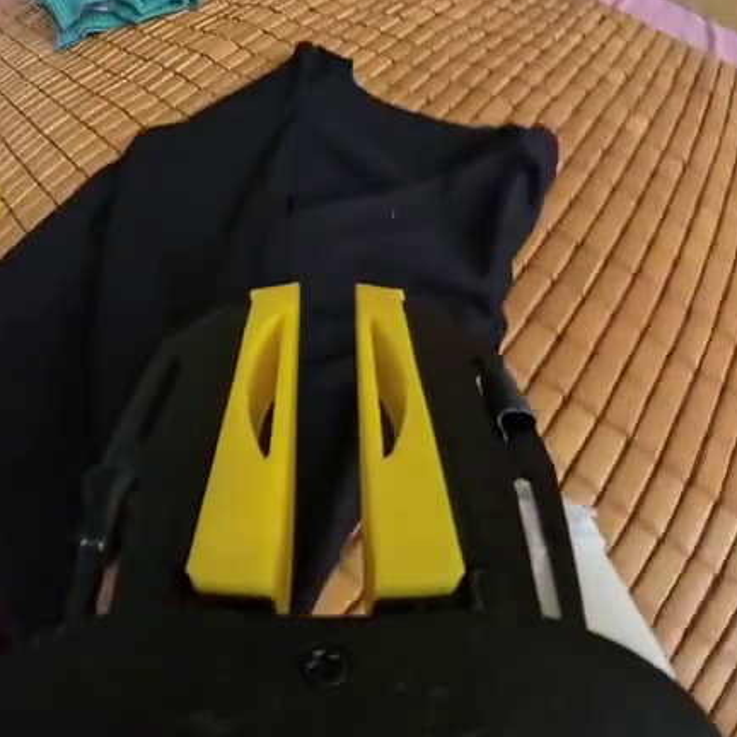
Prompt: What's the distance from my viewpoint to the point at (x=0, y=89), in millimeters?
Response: approx. 507 mm

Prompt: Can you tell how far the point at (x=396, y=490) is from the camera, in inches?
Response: approx. 2.9 in

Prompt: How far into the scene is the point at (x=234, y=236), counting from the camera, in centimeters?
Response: approx. 34.3 cm

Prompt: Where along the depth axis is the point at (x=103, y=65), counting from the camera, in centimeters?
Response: approx. 50.4 cm

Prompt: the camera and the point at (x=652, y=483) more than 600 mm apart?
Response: no

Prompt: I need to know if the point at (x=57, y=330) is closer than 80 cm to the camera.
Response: yes

